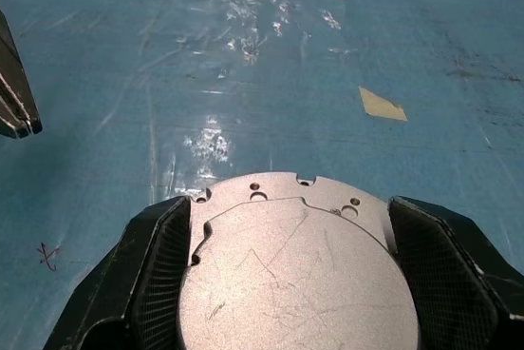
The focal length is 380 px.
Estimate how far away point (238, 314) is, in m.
0.077
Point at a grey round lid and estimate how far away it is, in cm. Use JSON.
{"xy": [296, 305], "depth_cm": 7.9}
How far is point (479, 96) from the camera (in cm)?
24.4
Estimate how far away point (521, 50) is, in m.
0.297
